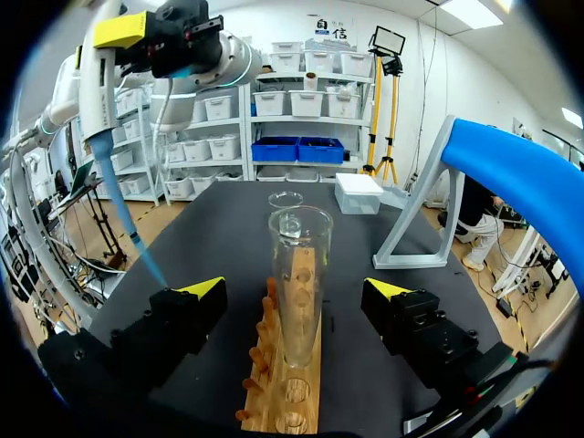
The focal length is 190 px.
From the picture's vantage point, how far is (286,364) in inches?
4.41

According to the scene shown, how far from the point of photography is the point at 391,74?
1.35 meters

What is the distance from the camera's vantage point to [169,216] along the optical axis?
188.2 cm

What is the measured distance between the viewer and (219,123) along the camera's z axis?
161.3 cm

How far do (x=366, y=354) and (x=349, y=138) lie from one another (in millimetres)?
2251

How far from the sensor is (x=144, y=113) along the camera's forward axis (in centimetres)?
174.7

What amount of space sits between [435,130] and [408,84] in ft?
2.35

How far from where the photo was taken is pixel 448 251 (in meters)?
0.28

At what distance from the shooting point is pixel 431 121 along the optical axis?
1829 millimetres

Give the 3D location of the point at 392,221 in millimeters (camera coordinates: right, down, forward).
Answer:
(245, 21, 442)

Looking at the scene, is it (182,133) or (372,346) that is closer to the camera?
(372,346)

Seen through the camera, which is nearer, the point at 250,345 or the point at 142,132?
the point at 250,345

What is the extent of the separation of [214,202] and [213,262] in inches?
10.13

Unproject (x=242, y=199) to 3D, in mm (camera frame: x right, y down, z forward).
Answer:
(-156, -40, 547)

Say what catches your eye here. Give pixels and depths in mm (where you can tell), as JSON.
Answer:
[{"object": "rack", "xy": [289, 383]}, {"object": "white tip box", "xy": [358, 193], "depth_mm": 441}, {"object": "clear test tube", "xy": [299, 273]}]

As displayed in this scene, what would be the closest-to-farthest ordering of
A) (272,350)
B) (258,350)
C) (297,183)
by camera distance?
(258,350)
(272,350)
(297,183)

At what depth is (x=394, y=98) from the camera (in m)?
1.43

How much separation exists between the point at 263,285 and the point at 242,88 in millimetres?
1740
